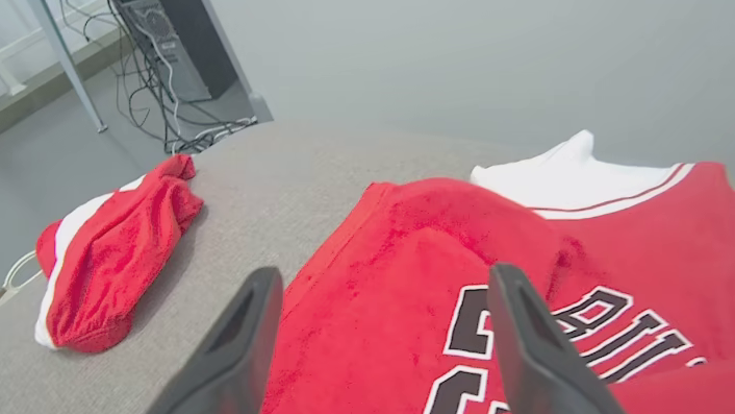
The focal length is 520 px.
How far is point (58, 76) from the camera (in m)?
2.33
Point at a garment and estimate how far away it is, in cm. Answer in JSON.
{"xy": [103, 249], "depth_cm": 39.5}
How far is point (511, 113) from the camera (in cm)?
71.9
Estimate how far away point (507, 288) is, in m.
0.10
